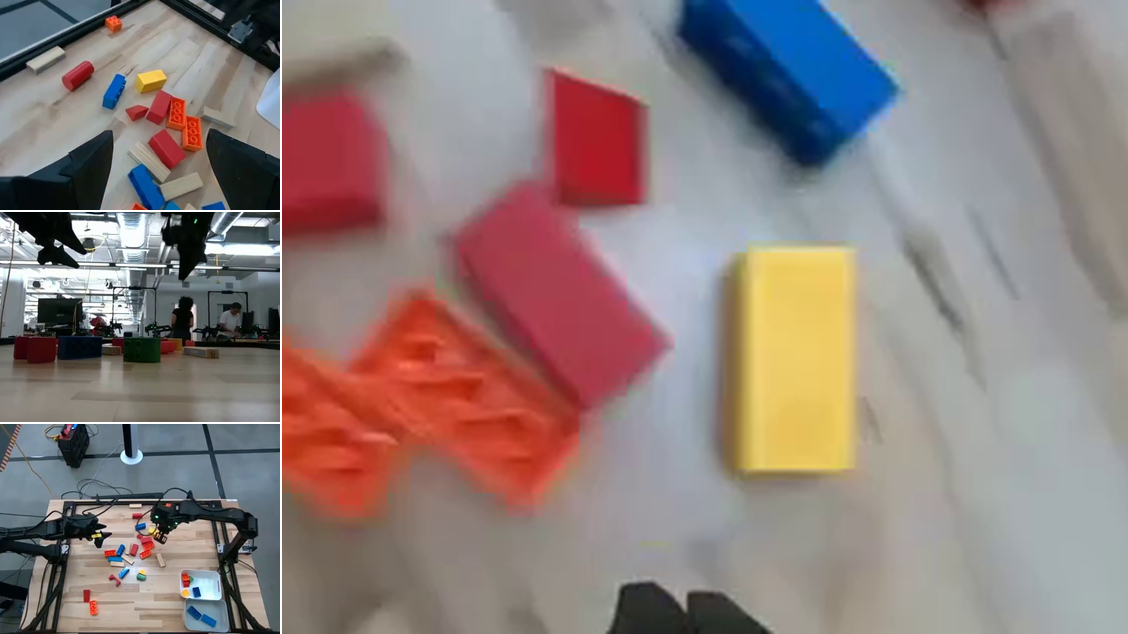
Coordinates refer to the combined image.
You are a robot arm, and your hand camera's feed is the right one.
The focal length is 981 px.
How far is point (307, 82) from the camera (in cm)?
28.3
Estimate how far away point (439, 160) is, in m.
0.293
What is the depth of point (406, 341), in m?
0.271
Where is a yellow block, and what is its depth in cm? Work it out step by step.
Position in the image: (787, 359)
Opposite edges: (787, 245), (787, 476)
Apparent size = 476 - 245 = 231 px
Actual size ≈ 6.2 cm
Depth = focal length · actual size / apparent size = 981 · 6.2 / 231 = 26.3 cm
